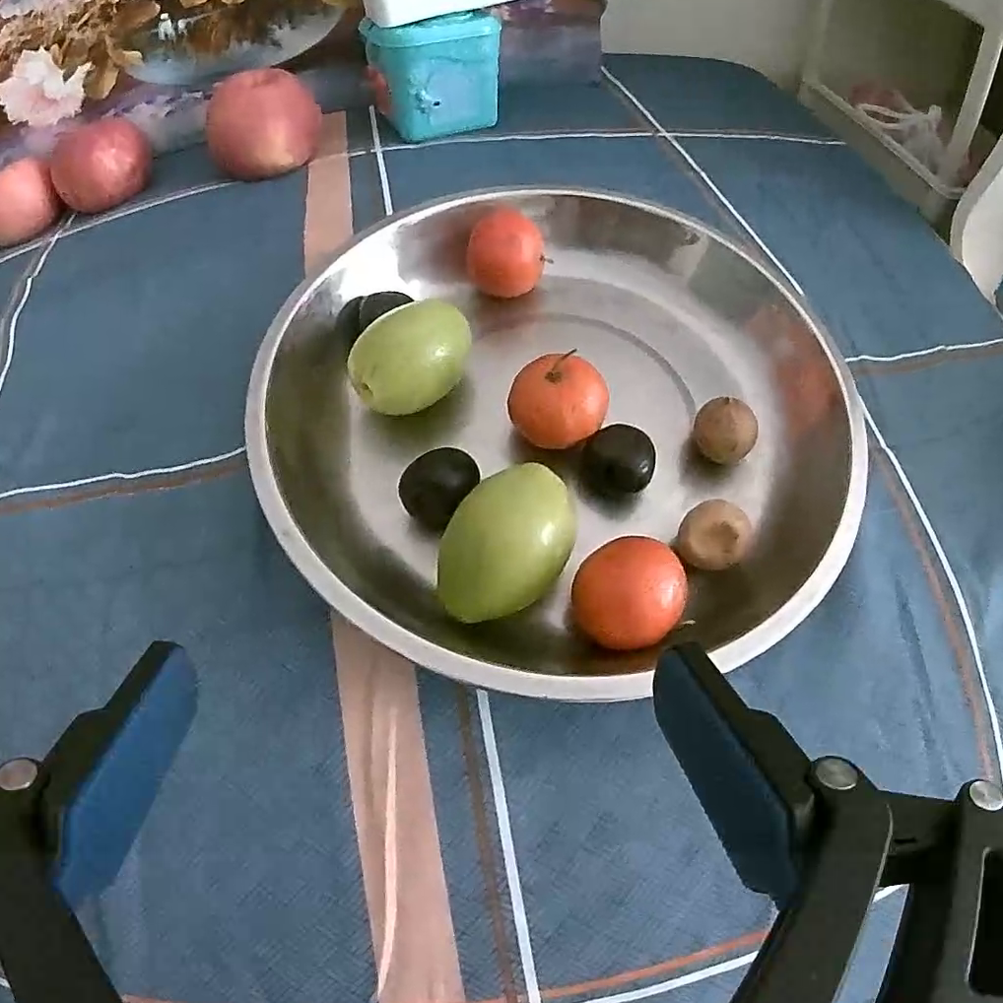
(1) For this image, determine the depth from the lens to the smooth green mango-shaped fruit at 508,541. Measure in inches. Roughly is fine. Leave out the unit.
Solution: 7
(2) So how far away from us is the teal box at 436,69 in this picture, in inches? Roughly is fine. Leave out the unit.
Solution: 12
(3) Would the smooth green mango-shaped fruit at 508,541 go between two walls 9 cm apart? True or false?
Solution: True
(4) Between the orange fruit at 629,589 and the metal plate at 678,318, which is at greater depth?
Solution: metal plate
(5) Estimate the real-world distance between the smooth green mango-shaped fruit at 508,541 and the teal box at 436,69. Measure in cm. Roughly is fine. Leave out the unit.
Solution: 30
